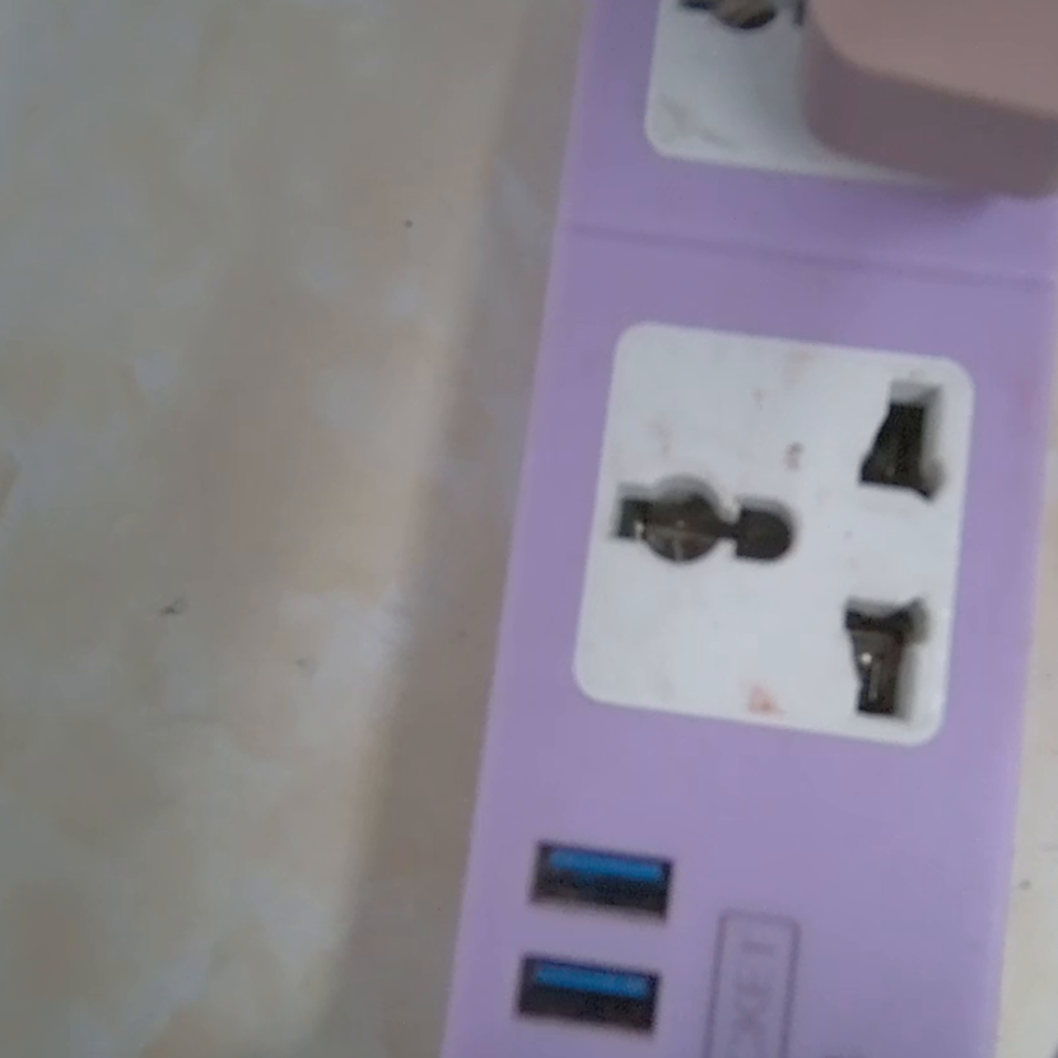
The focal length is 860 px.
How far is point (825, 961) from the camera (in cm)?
6.9
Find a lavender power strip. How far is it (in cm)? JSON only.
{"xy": [761, 811], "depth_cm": 7.0}
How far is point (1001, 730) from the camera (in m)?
0.07
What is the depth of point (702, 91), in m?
0.08
